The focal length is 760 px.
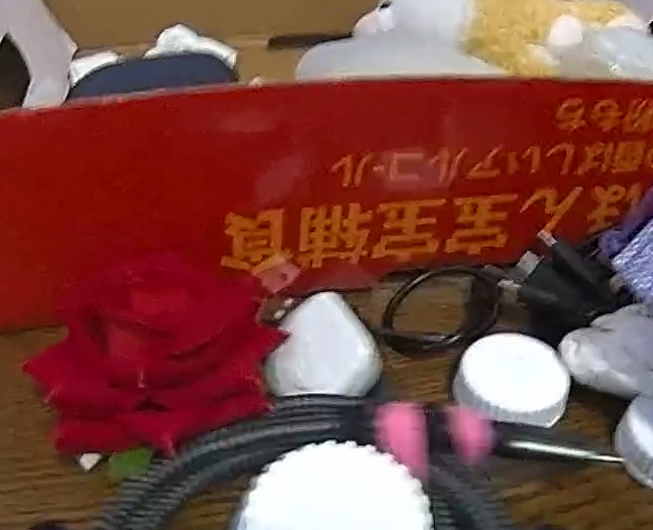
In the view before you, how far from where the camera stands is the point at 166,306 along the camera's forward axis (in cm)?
16.7

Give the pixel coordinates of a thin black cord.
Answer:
(442,310)

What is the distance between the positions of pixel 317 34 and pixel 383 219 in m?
0.228

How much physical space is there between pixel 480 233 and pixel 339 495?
104 mm

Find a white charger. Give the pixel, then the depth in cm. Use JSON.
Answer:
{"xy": [326, 346], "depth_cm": 18.5}

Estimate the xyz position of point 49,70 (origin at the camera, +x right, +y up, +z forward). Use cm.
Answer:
(-12.8, 9.4, 32.9)

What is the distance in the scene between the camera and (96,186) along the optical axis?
0.607 ft

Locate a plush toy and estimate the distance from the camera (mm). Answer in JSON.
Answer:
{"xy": [523, 23], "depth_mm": 297}

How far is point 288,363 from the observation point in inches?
7.30

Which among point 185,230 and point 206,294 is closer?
point 206,294

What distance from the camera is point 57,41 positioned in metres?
0.359

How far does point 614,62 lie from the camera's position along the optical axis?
0.896 feet

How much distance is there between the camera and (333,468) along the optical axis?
0.150 meters

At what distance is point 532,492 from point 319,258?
0.088 metres

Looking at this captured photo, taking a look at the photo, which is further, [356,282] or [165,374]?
[356,282]

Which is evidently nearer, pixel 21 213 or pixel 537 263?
pixel 21 213

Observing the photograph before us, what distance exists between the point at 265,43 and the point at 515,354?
0.876 feet

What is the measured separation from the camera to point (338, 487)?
14.7 cm

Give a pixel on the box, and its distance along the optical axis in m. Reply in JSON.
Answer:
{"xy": [129, 189], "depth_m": 0.188}

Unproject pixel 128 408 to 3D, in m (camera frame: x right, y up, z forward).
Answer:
(-0.043, -0.031, 0.159)

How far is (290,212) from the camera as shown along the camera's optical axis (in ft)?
0.668
